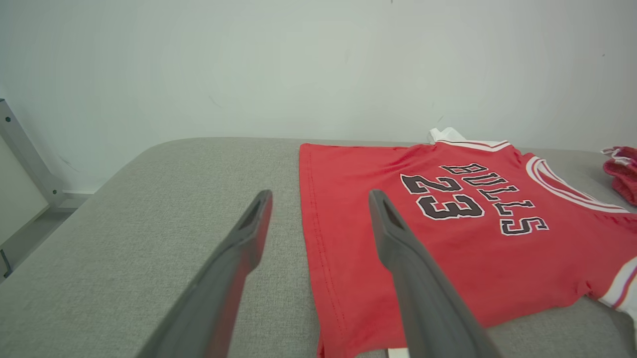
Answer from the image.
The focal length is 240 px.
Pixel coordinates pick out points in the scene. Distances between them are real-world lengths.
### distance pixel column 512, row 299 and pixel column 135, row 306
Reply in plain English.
The segment joining pixel column 512, row 299 and pixel column 135, row 306 has a length of 12.0 in.

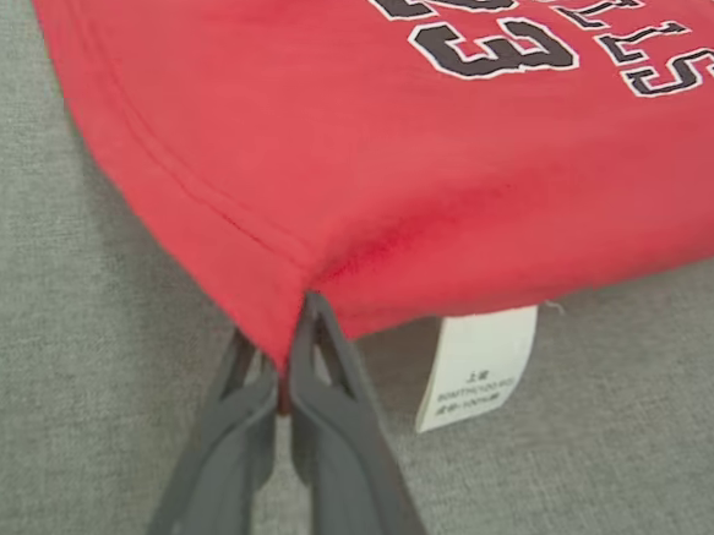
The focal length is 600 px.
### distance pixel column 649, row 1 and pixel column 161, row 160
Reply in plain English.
The segment joining pixel column 649, row 1 and pixel column 161, row 160 has a length of 11.3 in.

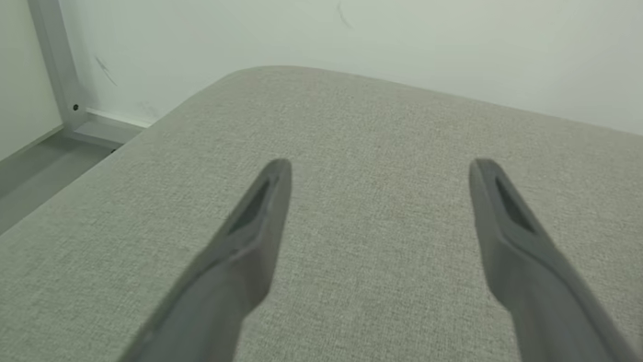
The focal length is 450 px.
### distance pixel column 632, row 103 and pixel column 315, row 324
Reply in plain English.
The segment joining pixel column 632, row 103 and pixel column 315, row 324 has a length of 21.7 in.

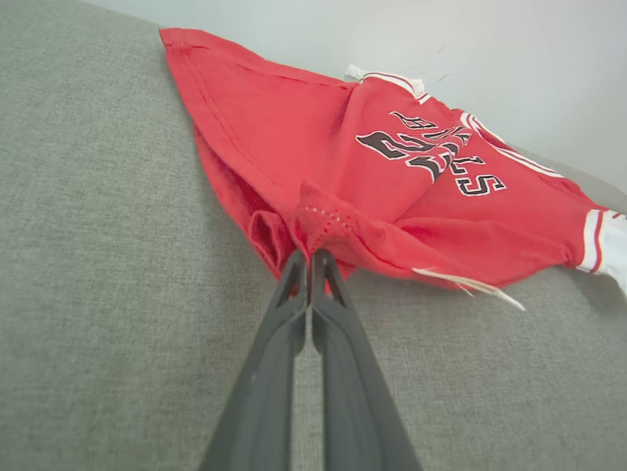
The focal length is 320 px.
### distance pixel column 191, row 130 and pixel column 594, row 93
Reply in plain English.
The segment joining pixel column 191, row 130 and pixel column 594, row 93 has a length of 28.1 in.

